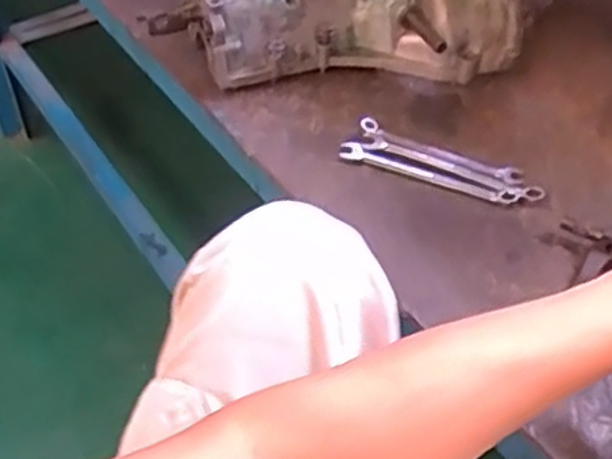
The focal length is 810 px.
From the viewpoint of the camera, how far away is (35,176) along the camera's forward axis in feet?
5.938

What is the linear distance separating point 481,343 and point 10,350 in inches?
46.91

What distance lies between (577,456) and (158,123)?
148.8 centimetres

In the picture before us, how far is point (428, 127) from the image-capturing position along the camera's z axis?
0.783 metres

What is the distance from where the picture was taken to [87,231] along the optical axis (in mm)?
1564

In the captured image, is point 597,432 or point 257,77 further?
point 257,77

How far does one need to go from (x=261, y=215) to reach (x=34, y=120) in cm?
136.3

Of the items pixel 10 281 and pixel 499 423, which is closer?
pixel 499 423

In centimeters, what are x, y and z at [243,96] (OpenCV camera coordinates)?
(-6.1, -13.1, 79.7)

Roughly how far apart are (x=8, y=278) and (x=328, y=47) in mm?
935

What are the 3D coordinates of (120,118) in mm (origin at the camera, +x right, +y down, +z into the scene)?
(-426, -257, 1860)

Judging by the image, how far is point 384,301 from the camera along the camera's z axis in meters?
0.508

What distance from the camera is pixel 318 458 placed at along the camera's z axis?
0.350m

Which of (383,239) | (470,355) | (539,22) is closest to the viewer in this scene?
(470,355)

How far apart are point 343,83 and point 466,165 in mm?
167

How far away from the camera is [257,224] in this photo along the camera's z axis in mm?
529

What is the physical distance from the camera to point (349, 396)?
0.363 m

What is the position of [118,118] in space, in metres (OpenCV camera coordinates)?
(-0.432, -0.257, 1.861)

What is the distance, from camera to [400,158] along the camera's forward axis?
733mm

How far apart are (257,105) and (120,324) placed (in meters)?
0.697

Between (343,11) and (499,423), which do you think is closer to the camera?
(499,423)

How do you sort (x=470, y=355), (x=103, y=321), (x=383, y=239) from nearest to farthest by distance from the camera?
(x=470, y=355)
(x=383, y=239)
(x=103, y=321)

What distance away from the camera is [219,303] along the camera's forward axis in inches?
19.46
